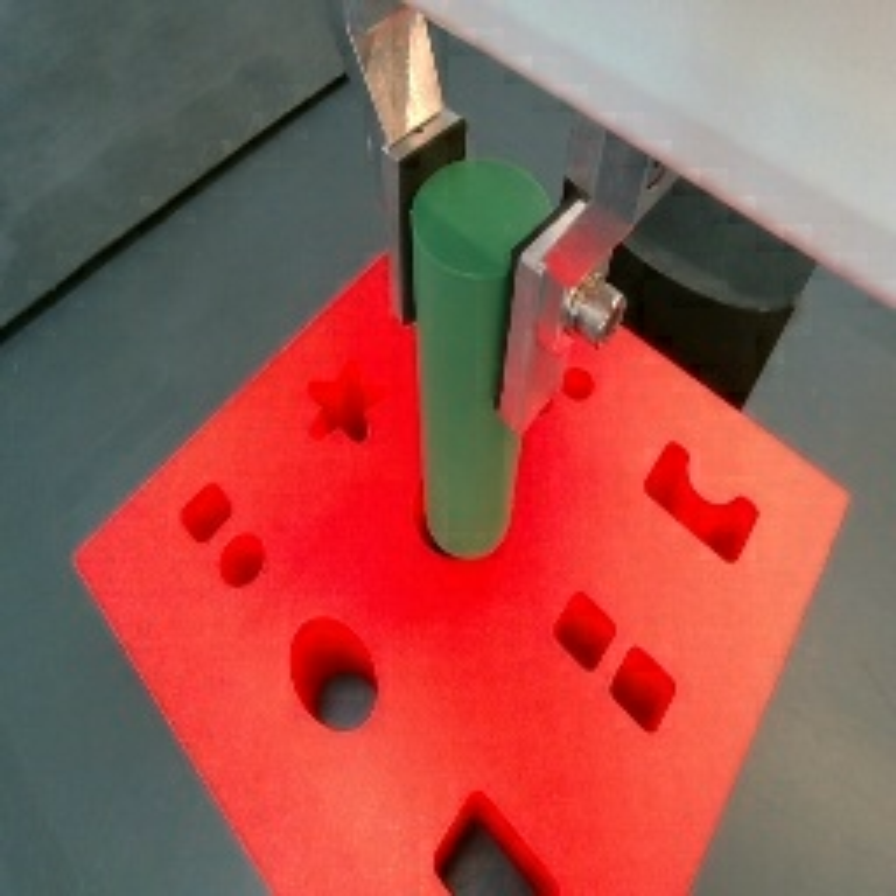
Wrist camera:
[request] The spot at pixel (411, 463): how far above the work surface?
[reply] Approx. 0.049 m
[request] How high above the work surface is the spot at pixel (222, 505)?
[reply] Approx. 0.039 m
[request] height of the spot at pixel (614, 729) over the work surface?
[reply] Approx. 0.050 m
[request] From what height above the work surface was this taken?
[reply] Approx. 0.246 m
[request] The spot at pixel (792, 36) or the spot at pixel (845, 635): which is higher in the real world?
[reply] The spot at pixel (792, 36)
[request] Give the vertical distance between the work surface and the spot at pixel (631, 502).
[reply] Approx. 0.049 m
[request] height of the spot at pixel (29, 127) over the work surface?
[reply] Approx. 0.057 m
